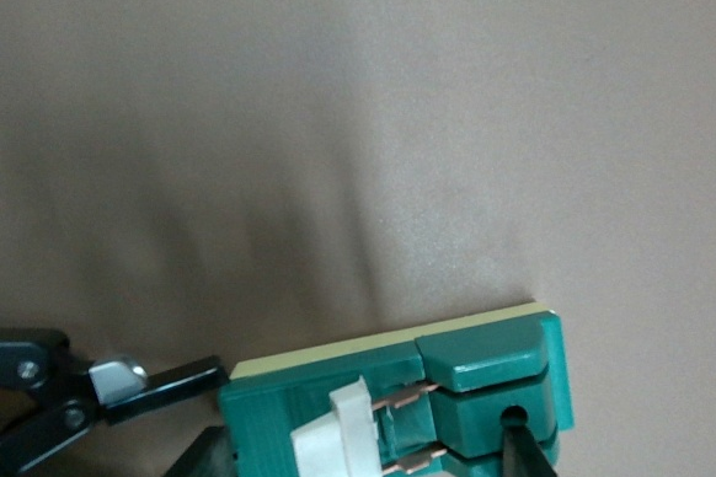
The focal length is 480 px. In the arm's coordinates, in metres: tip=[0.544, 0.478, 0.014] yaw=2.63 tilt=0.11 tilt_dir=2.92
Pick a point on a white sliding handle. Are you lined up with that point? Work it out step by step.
White sliding handle: pixel (346, 446)
Spot straight below the gripper: (365, 442)
Offset right in the picture ≈ -0.007 m
Offset up in the picture ≈ 0.009 m
Picture right, in the arm's axes = (cos(yaw), sin(yaw)) = (cos(2.63), sin(2.63)) = (-0.872, 0.490)
Picture up, in the arm's axes = (-sin(yaw), cos(yaw)) = (-0.490, -0.872)
Move = offset right × picture right + offset up × picture up = -0.007 × (-0.872, 0.490) + 0.009 × (-0.490, -0.872) = (0.002, -0.011) m
New position = tip + move = (0.544, 0.478) + (0.002, -0.011) = (0.546, 0.467) m
Length of the move = √(0.002² + (-0.011)²) = 0.011 m
Lined up (within 0.02 m)? 0.011 < 0.02, so yes
